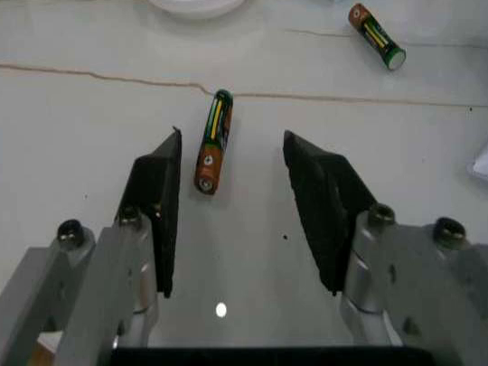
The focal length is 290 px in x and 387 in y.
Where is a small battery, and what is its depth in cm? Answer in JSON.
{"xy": [213, 142], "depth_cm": 12.5}
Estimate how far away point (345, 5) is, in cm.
19.3
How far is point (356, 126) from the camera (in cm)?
13.4
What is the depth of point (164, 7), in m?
0.192
